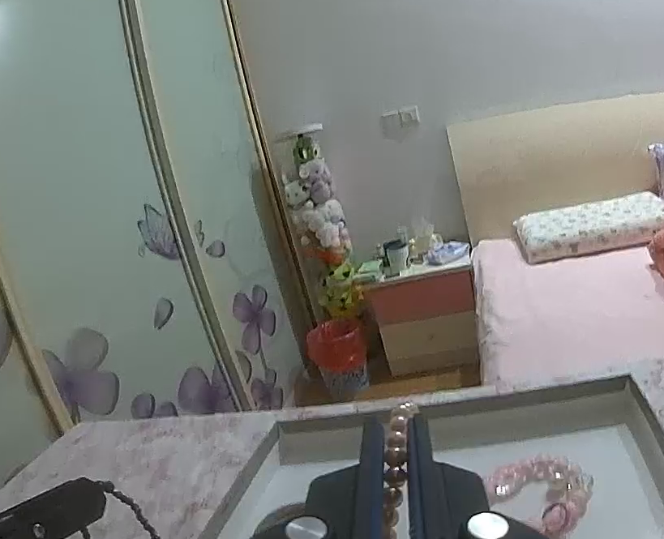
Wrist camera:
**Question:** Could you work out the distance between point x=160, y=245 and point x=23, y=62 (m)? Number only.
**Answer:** 0.765

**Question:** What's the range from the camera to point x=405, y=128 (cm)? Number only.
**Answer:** 229.3

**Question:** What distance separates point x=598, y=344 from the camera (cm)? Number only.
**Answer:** 109.6

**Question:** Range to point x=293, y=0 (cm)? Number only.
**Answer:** 227.4

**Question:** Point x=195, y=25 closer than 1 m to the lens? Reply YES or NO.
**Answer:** NO.

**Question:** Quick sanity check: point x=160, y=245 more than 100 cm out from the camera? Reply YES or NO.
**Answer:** YES.

